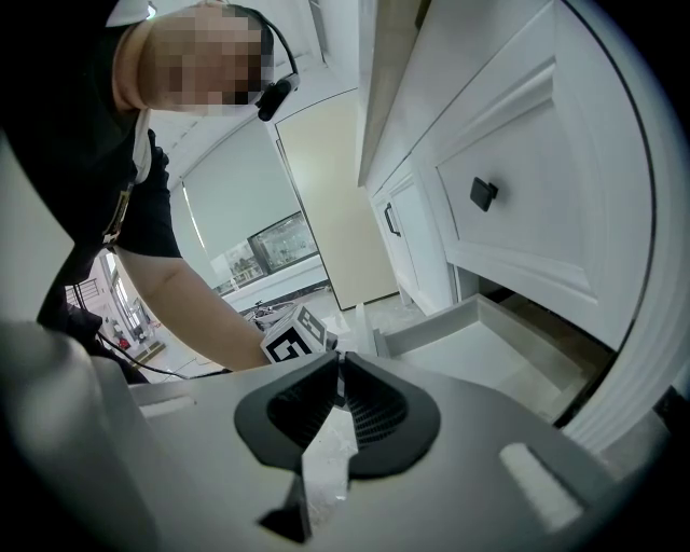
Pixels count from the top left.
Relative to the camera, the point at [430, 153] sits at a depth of 0.197 m.
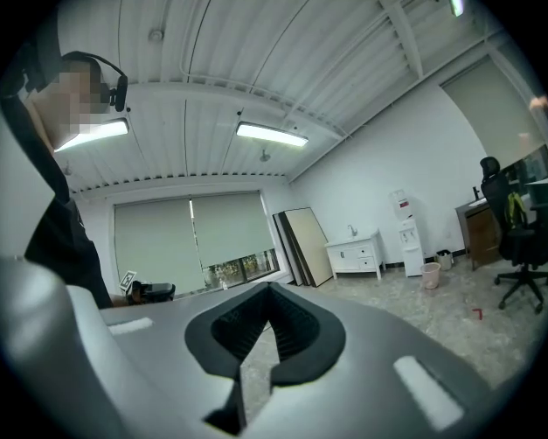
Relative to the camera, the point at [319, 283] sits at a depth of 2.531 m.
